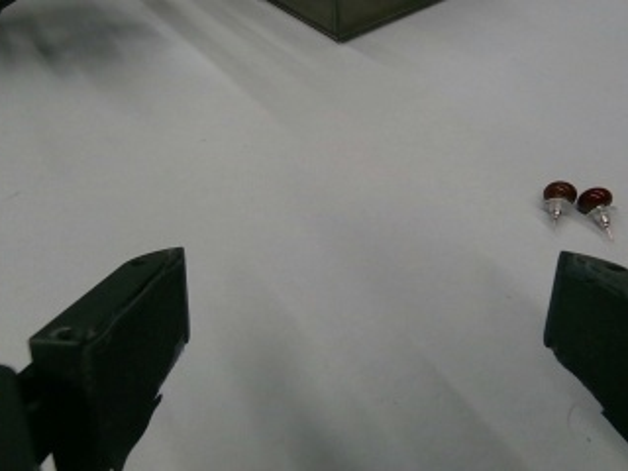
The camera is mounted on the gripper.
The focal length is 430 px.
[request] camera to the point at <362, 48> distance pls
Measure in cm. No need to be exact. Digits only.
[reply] 25
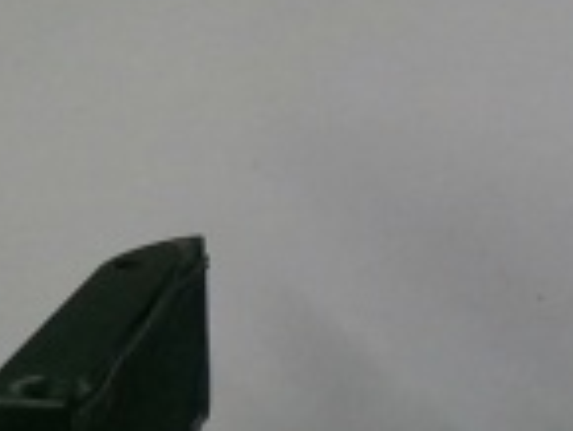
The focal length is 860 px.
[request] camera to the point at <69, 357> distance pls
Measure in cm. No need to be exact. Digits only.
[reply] 7
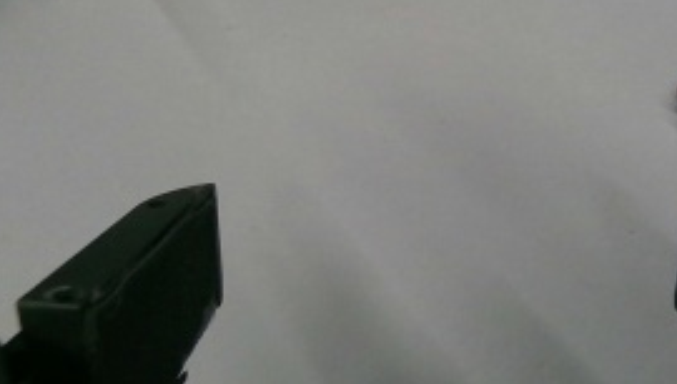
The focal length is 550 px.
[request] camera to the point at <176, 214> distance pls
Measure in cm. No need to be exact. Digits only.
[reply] 8
